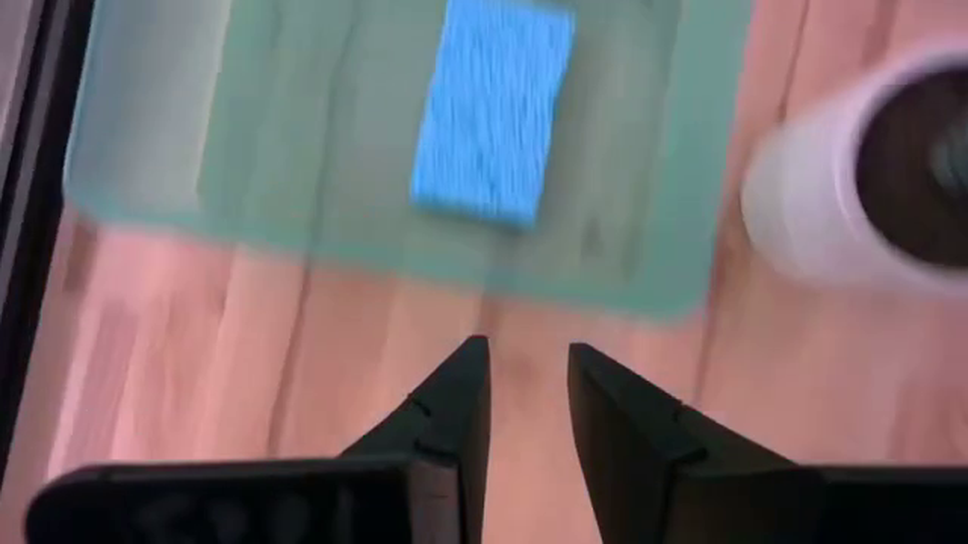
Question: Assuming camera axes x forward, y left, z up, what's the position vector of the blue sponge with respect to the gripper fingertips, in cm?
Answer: (12.0, 0.7, 9.7)

